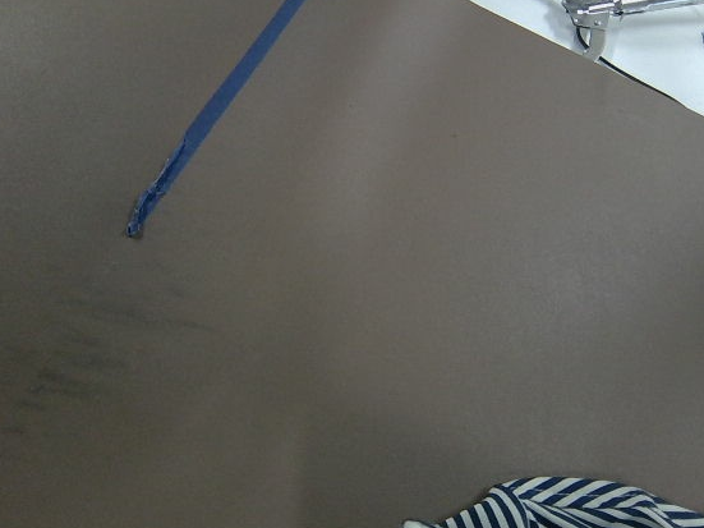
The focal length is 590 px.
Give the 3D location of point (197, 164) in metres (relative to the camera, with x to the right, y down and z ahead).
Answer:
(-0.076, -0.049, 0.295)

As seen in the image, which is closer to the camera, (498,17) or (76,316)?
(76,316)

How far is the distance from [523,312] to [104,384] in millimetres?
195

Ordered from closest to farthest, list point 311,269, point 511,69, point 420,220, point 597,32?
1. point 311,269
2. point 420,220
3. point 511,69
4. point 597,32

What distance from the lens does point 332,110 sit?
327 millimetres

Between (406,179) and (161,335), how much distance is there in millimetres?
148

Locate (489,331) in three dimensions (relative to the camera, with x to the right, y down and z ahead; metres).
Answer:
(0.067, 0.033, 0.289)

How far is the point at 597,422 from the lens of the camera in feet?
0.92

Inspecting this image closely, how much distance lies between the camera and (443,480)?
0.25 m

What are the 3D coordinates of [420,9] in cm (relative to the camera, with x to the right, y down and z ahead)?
(4.4, -16.3, 37.8)

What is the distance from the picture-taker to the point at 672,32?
60.9 cm

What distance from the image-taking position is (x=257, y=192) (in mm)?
295

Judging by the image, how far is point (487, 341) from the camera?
0.939 ft

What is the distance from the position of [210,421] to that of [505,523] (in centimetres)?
12.7

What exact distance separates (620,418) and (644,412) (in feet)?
0.05

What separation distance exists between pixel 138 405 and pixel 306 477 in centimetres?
7.3

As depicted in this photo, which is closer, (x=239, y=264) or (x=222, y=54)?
(x=239, y=264)

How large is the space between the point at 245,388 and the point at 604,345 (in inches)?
7.06

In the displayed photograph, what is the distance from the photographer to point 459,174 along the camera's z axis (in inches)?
12.88

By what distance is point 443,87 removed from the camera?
0.35 meters

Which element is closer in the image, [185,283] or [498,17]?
[185,283]

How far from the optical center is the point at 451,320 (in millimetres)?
287

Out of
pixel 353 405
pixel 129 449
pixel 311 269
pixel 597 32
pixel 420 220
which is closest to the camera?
pixel 129 449
